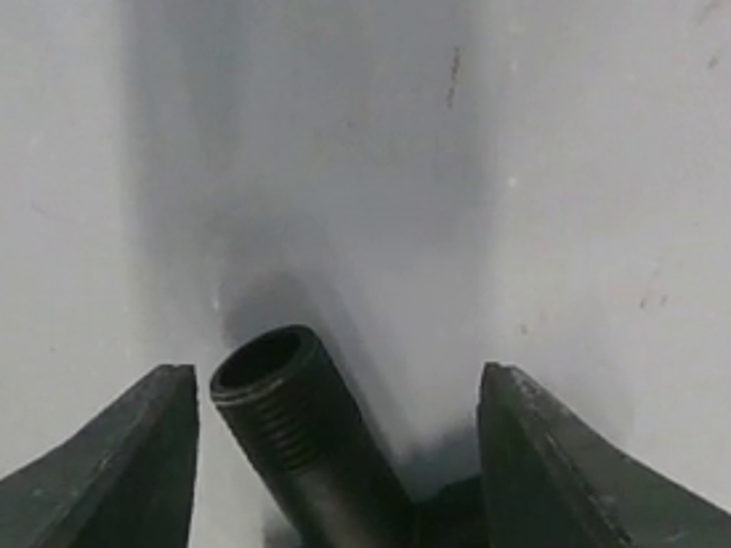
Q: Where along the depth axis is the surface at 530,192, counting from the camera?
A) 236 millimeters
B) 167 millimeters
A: B) 167 millimeters
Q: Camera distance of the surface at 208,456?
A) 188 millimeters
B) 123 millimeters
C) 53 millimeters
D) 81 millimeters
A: A) 188 millimeters
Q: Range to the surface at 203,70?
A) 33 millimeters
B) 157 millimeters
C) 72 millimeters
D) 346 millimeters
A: B) 157 millimeters
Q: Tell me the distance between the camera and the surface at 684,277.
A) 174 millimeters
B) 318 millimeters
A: A) 174 millimeters
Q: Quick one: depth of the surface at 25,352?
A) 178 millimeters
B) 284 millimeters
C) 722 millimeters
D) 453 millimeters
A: A) 178 millimeters
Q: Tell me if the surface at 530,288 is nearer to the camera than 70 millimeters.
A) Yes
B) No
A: B) No
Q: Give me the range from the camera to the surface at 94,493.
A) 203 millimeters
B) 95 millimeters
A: B) 95 millimeters
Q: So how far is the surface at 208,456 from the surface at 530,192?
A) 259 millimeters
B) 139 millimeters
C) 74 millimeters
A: C) 74 millimeters
